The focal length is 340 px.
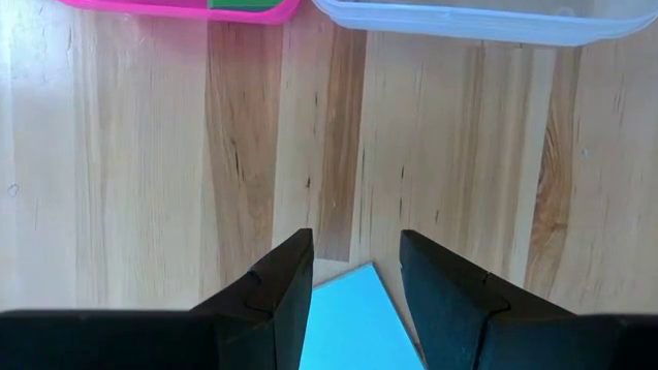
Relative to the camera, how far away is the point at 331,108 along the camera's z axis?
17.4 cm

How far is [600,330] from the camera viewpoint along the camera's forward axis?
0.037 m

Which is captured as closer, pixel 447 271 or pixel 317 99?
pixel 447 271

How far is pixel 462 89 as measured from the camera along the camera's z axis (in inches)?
6.33

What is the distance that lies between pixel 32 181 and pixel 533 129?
0.961 feet

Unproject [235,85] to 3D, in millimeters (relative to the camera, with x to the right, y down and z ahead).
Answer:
(-51, -54, 182)

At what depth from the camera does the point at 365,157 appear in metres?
0.172

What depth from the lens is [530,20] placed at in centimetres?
11.7

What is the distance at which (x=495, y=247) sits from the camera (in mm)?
164

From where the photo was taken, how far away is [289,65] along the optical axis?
17.6cm

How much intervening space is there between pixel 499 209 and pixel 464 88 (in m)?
0.061

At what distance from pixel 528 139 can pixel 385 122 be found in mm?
68

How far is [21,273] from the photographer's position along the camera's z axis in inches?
8.74

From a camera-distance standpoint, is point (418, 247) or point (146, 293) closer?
point (418, 247)

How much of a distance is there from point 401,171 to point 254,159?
79 mm

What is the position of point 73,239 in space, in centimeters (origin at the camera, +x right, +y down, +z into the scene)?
(-16.2, 3.5, 21.1)

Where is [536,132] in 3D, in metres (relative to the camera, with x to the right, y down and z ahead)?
(0.098, -0.025, 0.156)

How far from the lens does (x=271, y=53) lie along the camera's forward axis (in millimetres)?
177

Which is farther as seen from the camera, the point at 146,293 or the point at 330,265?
the point at 146,293

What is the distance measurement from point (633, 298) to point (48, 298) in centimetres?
33.7

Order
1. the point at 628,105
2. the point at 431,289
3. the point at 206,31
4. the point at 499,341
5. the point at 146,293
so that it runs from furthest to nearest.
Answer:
the point at 146,293 → the point at 206,31 → the point at 628,105 → the point at 431,289 → the point at 499,341

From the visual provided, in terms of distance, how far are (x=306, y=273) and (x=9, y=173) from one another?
0.241 metres

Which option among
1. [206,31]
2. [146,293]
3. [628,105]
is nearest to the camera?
[628,105]
